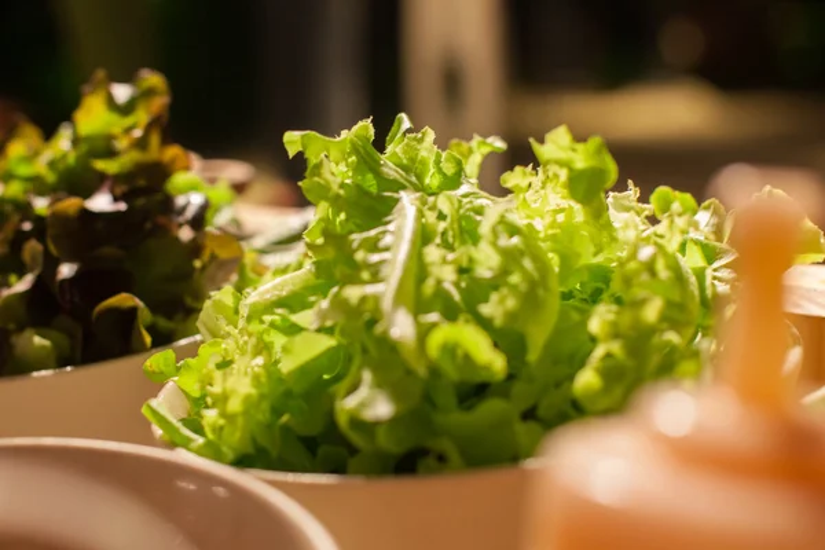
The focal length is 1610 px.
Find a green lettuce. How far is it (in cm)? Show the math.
Pixel: (447, 308)
Opposite edges: (145, 407), (821, 237)
Apparent size = √((821 − 145)² + (407 − 237)²) = 697 px
Actual size ≈ 26.0 cm
Depth = focal length × actual size ÷ apparent size = 1610 × 26.0 ÷ 697 = 60.1 cm
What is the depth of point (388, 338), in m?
0.571
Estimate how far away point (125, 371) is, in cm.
74.3
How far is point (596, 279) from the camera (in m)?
0.634
